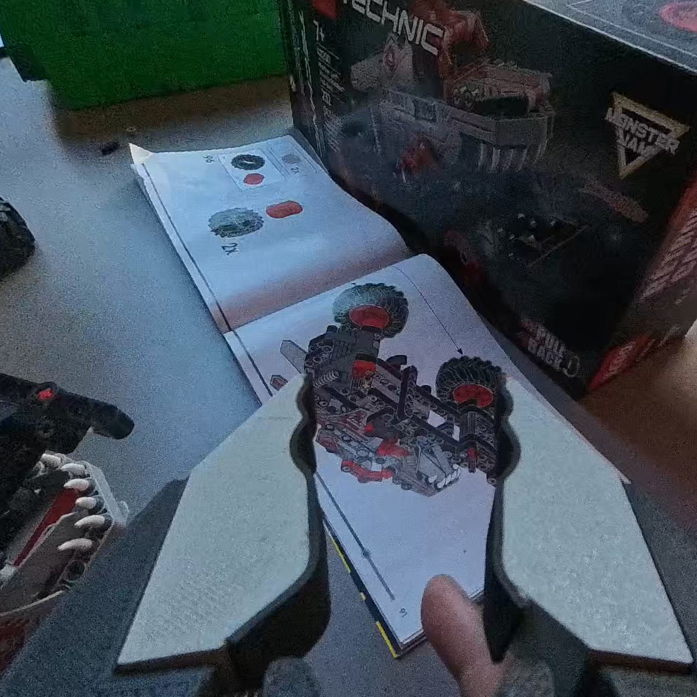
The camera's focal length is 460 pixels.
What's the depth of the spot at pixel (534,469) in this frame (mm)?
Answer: Around 88 mm.
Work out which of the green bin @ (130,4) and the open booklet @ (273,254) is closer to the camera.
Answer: The open booklet.
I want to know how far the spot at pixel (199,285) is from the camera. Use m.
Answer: Around 0.289 m.
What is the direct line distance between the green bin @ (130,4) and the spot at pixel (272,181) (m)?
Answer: Around 0.197 m.
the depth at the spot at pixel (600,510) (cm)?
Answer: Around 7.6 cm.
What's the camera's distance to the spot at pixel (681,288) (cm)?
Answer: Around 19.4 cm.
